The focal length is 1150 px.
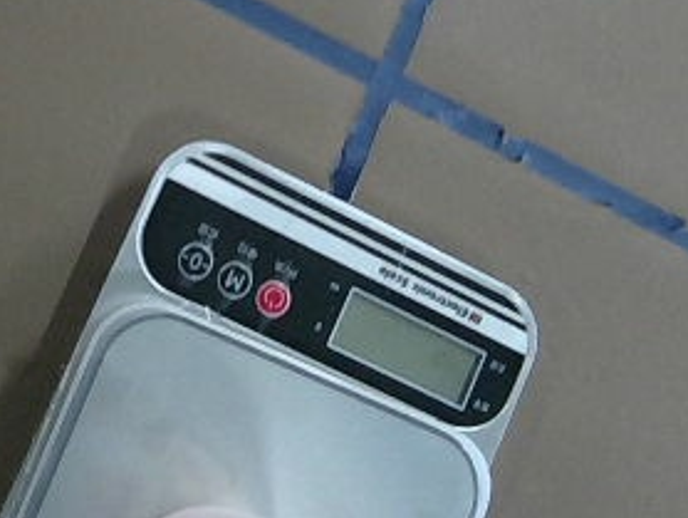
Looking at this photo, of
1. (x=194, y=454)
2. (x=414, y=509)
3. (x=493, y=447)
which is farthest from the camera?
(x=493, y=447)

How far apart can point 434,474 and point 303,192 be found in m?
0.102

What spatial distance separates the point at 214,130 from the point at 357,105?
0.176ft

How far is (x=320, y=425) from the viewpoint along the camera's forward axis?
375 mm

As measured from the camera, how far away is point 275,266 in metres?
0.383

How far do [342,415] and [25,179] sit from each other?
5.10 inches

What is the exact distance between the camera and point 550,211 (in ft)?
1.447

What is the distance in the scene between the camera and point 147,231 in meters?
0.368

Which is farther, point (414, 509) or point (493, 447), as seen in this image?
point (493, 447)

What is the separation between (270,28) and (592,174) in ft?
0.443

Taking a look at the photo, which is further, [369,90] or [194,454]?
[369,90]

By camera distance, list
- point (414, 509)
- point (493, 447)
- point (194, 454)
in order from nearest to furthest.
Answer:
1. point (194, 454)
2. point (414, 509)
3. point (493, 447)

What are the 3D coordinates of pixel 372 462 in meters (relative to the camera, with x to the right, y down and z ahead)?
(0.009, 0.066, 0.382)

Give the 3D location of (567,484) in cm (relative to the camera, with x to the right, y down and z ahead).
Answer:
(8.2, 8.3, 44.6)

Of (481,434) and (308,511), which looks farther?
(481,434)

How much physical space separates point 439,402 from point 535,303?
61 mm

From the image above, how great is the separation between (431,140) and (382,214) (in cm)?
3.3

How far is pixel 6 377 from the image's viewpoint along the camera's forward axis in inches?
14.67

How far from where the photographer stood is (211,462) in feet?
1.200

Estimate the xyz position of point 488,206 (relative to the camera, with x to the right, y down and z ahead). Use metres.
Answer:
(0.052, -0.019, 0.432)

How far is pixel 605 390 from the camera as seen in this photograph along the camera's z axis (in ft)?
1.478

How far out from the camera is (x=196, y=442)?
36.4 cm

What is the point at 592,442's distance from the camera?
44.9cm
